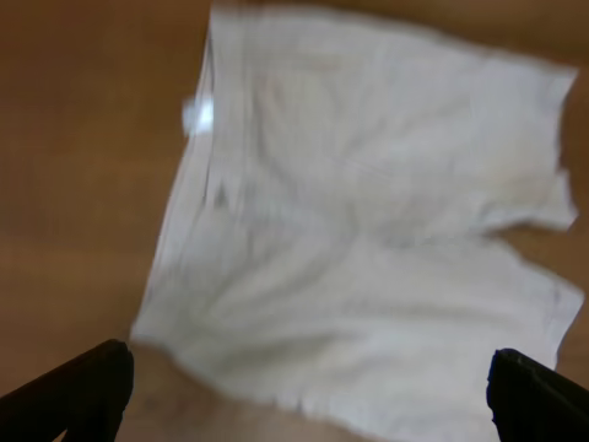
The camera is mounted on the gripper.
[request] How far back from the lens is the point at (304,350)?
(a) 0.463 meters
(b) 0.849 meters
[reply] (a)
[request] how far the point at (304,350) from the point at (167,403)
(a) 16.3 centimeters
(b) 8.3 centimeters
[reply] (a)
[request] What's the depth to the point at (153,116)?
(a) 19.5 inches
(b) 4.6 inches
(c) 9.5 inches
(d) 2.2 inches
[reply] (a)
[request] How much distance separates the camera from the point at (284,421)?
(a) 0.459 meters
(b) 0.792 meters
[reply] (a)
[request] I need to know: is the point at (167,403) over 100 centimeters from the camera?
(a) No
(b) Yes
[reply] (a)
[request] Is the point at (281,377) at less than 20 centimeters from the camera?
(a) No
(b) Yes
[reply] (a)
